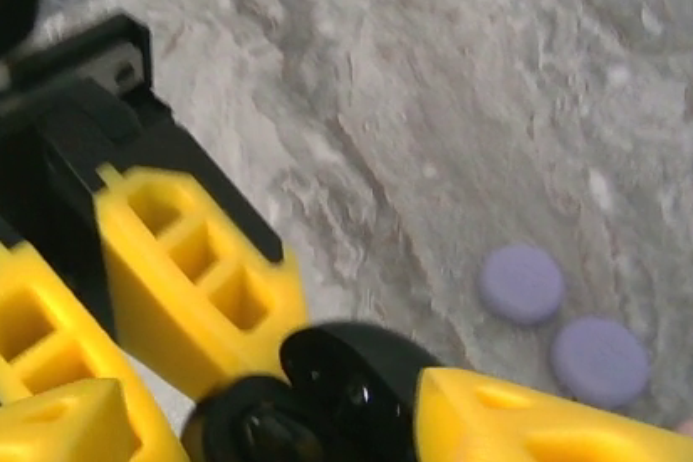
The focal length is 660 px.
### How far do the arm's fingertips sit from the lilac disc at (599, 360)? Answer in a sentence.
From the end effector fingertips to the lilac disc at (599, 360) it is 13.1 in.

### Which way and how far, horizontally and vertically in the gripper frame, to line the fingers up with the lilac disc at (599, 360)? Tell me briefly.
You'd move 7.3 in to the right and 7.2 in down.

